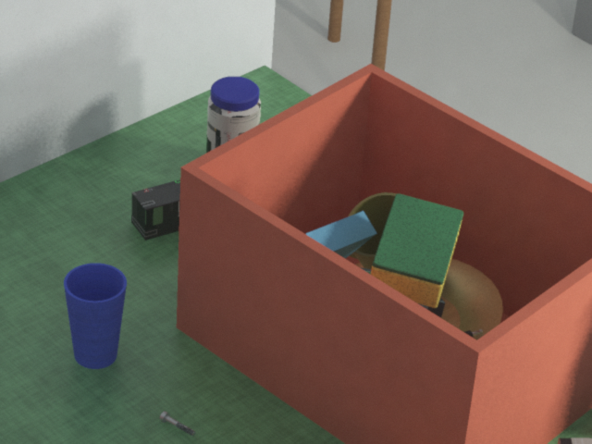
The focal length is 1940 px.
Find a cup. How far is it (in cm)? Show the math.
Pixel: (95, 313)
Edge pixels: (95, 263), (95, 368)
Size in the image = 368 - 263 = 105 px
Actual size ≈ 11.5 cm
Distance = focal length × actual size / size in the image = 1940 × 11.5 / 105 = 212.5 cm
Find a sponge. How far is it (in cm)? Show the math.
Pixel: (417, 248)
Edge pixels: (380, 239), (450, 259)
Size in the image = √((450 - 380)² + (259 - 239)²) = 73 px
Actual size ≈ 7.3 cm
Distance = focal length × actual size / size in the image = 1940 × 7.3 / 73 = 194.0 cm
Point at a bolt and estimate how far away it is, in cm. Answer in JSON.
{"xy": [167, 418], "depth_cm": 202.4}
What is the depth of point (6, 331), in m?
2.131
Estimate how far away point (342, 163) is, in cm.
223.1
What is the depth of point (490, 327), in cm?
207.4
